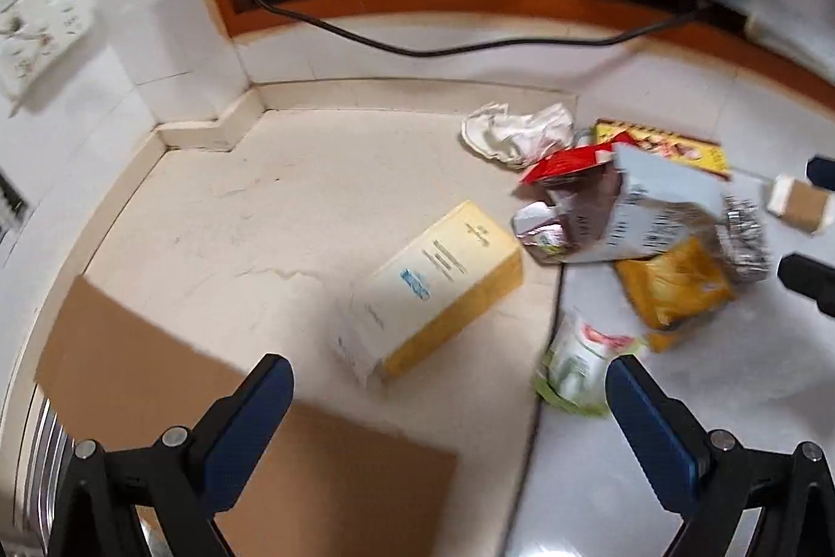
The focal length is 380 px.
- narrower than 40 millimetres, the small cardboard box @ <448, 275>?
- no
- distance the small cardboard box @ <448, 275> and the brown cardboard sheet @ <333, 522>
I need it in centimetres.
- 17.1 centimetres
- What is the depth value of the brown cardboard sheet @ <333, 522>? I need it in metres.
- 0.175 metres
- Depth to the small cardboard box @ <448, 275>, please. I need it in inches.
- 8.9 inches
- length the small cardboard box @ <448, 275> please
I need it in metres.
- 0.130 metres
